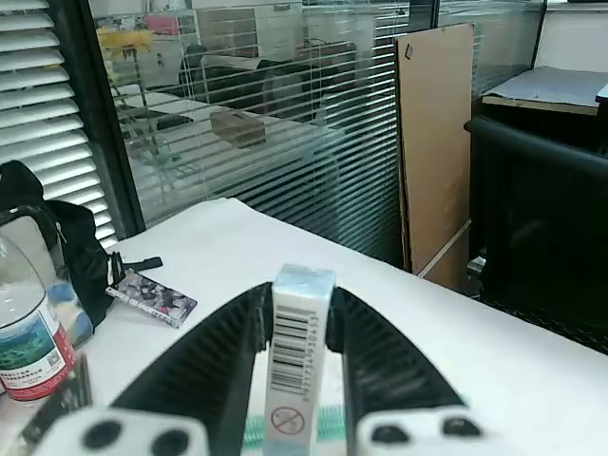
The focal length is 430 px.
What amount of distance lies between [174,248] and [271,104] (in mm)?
390

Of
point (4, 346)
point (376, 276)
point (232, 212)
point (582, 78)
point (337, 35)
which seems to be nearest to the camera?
point (4, 346)

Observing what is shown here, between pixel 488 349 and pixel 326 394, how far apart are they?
18.9 centimetres

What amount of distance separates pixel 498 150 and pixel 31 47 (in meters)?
0.62

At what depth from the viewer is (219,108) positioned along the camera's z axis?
819mm

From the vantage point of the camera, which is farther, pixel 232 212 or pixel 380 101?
pixel 380 101

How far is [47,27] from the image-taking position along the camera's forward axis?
574 millimetres

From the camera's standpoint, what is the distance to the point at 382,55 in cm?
114.0

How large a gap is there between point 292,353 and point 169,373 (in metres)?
0.05

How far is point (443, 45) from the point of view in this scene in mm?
1206

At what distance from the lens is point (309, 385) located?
135mm

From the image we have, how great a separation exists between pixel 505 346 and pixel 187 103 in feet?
2.08

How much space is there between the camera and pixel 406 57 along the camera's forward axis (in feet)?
3.52

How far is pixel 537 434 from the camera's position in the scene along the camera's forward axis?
383mm

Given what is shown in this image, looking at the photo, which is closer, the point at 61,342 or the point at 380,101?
the point at 61,342

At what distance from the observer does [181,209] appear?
81.6 centimetres

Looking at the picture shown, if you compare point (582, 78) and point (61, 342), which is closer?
point (61, 342)

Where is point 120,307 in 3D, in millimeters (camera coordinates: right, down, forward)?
(-253, 104, 563)

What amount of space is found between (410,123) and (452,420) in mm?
1141

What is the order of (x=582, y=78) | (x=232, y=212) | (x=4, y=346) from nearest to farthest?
(x=4, y=346) < (x=232, y=212) < (x=582, y=78)

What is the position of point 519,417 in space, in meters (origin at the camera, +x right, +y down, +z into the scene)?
(0.191, 0.176, 0.398)

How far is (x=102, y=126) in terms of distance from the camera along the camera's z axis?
66.0 centimetres

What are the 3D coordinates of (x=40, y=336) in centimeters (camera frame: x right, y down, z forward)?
(-24.2, 9.6, 38.1)
